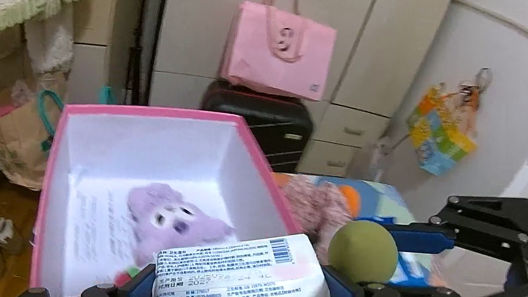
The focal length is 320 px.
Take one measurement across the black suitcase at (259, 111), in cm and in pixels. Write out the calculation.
Physical span ≈ 34.8 cm
Edge pixels: (223, 80), (303, 149)
Span in the image = √((303 - 223)² + (149 - 80)²) = 106 px
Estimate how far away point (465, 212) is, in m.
0.18
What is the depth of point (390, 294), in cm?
9.3
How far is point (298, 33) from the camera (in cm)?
87.3
